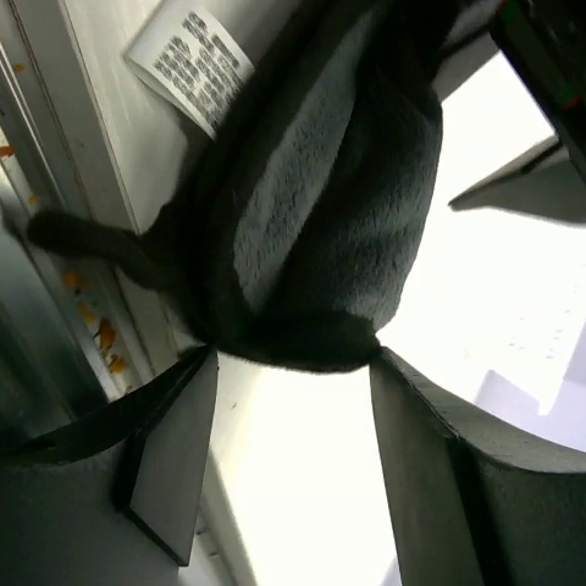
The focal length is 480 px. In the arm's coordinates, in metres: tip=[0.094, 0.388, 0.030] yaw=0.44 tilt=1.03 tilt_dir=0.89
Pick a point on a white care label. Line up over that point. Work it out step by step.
White care label: at (183, 54)
Going straight down, the gripper lands at: (291, 358)
Offset right in the image ≈ -0.014 m
Offset up in the image ≈ 0.084 m
Image right, in the arm's axes = (cos(yaw), sin(yaw)) = (cos(0.44), sin(0.44)) = (0.905, 0.426)
Image up, in the arm's axes = (-sin(yaw), cos(yaw)) = (-0.426, 0.905)
Move = offset right · image right + offset up · image up = -0.014 · (0.905, 0.426) + 0.084 · (-0.426, 0.905) = (-0.048, 0.070) m
Target = tip + move = (0.094, 0.388) + (-0.048, 0.070) = (0.046, 0.458) m
Distance to move = √((-0.048)² + 0.070²) = 0.085 m
Lined up already (within 0.02 m)? 0.085 ≥ 0.02, so no
